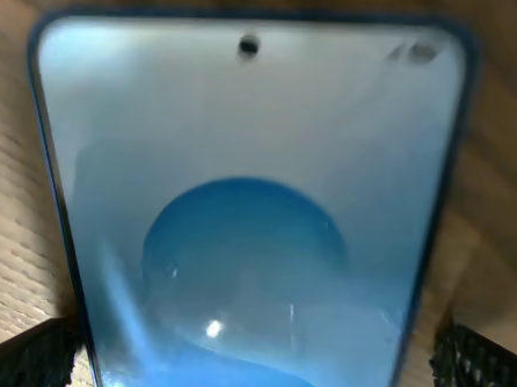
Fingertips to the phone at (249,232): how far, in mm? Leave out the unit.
34
